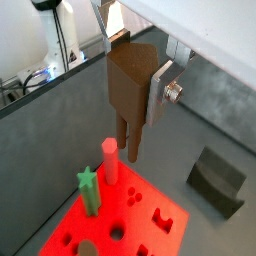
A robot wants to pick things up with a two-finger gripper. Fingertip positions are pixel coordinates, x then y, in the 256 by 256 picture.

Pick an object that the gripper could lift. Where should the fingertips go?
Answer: [[75, 194], [102, 181]]

